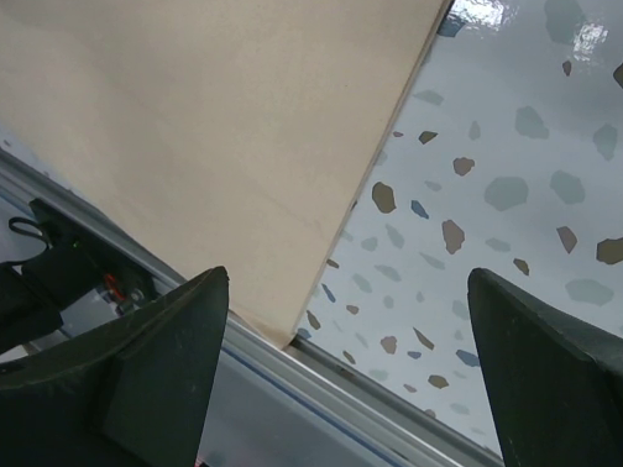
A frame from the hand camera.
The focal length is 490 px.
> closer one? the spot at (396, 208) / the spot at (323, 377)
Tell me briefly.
The spot at (396, 208) is closer.
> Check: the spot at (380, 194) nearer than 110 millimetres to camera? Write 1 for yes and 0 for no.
0
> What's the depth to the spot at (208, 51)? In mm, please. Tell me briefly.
Close to 265 millimetres.
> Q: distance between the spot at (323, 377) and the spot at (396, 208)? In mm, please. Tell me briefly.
Close to 213 millimetres.
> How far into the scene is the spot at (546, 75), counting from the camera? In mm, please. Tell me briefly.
That's 166 millimetres.
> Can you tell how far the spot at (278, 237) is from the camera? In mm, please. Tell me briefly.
It's roughly 329 millimetres from the lens.
